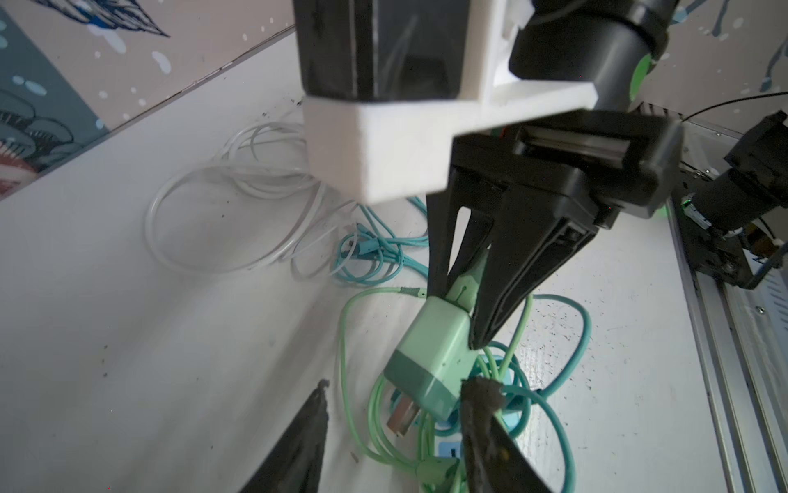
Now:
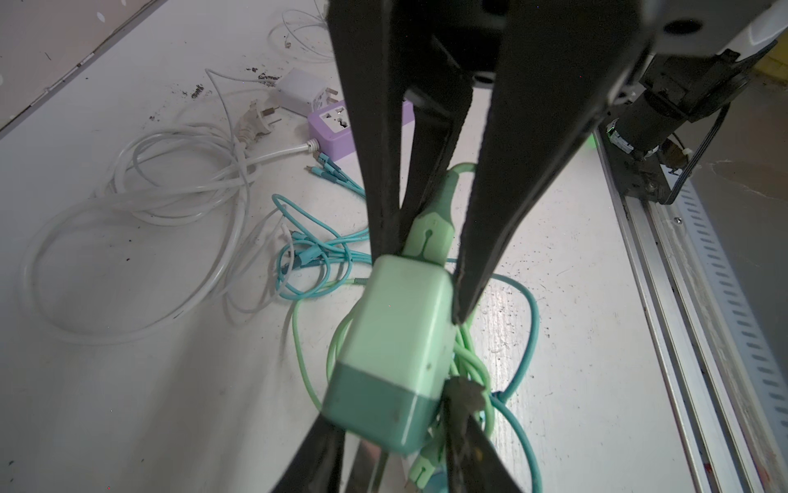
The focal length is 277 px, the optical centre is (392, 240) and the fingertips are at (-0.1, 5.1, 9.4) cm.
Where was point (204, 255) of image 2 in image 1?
[280, 227]
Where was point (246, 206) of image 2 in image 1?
[322, 197]
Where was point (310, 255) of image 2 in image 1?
[368, 246]
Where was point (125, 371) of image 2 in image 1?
[203, 302]
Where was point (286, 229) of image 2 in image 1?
[353, 221]
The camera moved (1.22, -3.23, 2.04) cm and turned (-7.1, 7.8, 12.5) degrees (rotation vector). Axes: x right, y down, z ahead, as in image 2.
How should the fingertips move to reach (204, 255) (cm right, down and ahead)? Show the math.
Same point in image 1: (280, 227)
Lens distortion: small
With the camera's turn undone = (280, 227) rotated by (7.1, -7.8, -12.5) degrees = (228, 221)
Disparity in y = 221 - 255 = -34 px
Pixels from centre = 221 - 240 = -19 px
Depth = (focal length * move down - pixels from centre * move ahead) / disparity = (277 * (-3.23) - (-19) * 2.04) / (-34) = (-894.71 - (-38.76)) / (-34) = -855.95 / (-34) = 25.2 cm
Right of the camera = (x - centre x) * depth / focal length = (204 - 392) * 25.2 / 277 = -17.1 cm
Down from the camera = (y - centre y) * depth / focal length = (255 - 240) * 25.2 / 277 = 1.4 cm
Offset = (right, down, depth) - fingertips = (-17.1, 1.4, 25.2) - (-0.1, 5.1, 9.4) = (-17.0, -3.7, 15.8) cm
If I closed now, would that point be between the fingertips? no
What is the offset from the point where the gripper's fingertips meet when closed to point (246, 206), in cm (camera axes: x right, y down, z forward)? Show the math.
Same point in image 1: (322, 197)
Lens distortion: small
With the camera's turn undone = (322, 197) rotated by (7.1, -7.8, -12.5) degrees = (266, 180)
Disparity in y = 180 - 206 = -26 px
Pixels from centre = 180 - 240 = -60 px
Depth = (focal length * move down - pixels from centre * move ahead) / disparity = (277 * (-3.23) - (-60) * 2.04) / (-26) = (-894.71 - (-122.4)) / (-26) = -772.31 / (-26) = 29.7 cm
Right of the camera: about -15.7 cm
Down from the camera: about -3.4 cm
Offset = (right, down, depth) - fingertips = (-15.7, -3.4, 29.7) - (-0.1, 5.1, 9.4) = (-15.6, -8.5, 20.3) cm
If I closed now, would that point be between the fingertips? no
